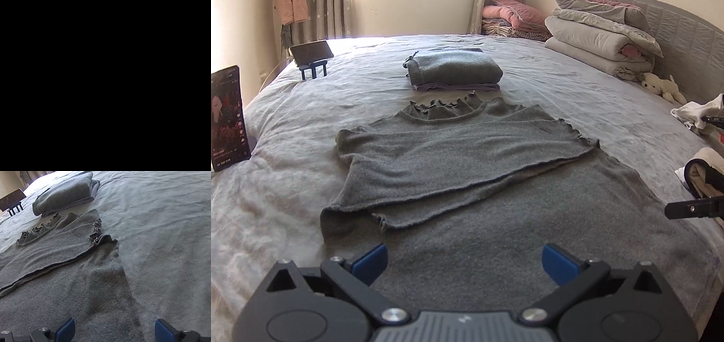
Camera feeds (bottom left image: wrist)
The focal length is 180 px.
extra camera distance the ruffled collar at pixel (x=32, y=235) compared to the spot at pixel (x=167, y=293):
25.0 cm
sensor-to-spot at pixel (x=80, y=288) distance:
22.6 cm
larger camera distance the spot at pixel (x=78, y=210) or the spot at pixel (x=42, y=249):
the spot at pixel (x=78, y=210)
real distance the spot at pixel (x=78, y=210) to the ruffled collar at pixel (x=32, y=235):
14.2 cm
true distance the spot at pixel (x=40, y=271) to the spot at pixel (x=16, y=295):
6.1 cm
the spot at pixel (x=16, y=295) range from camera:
27.3 cm
